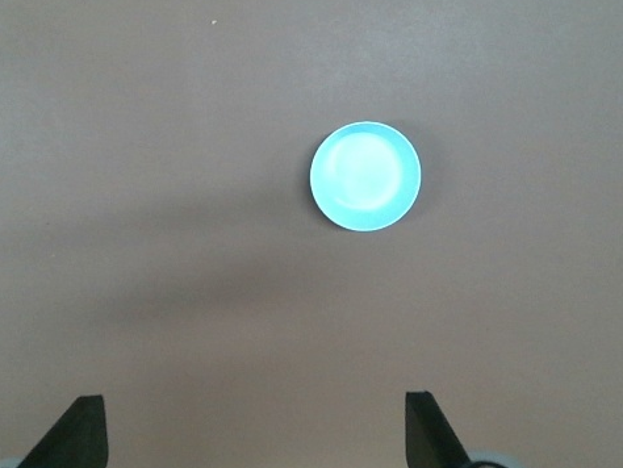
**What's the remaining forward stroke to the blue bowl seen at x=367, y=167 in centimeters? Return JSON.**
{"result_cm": 42.7}

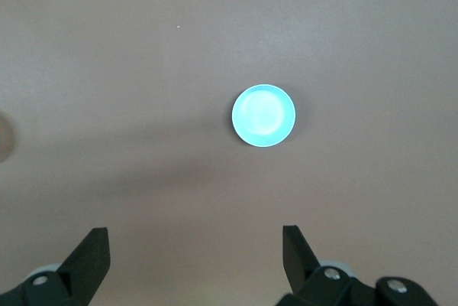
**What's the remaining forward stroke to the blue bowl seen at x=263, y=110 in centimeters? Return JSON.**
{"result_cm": 43.3}

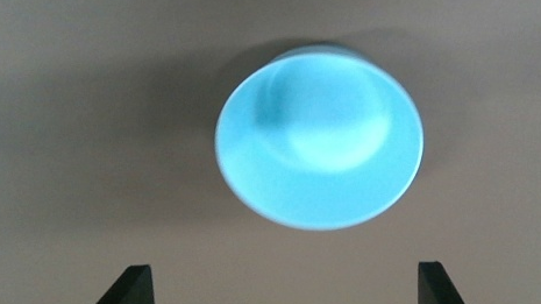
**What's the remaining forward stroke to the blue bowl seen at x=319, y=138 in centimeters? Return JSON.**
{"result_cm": 14.3}

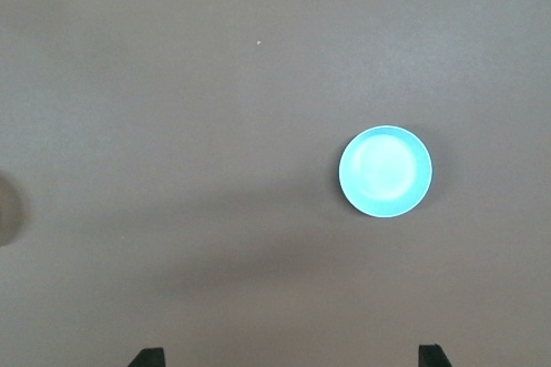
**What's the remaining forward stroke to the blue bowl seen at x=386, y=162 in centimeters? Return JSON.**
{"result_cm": 43.0}

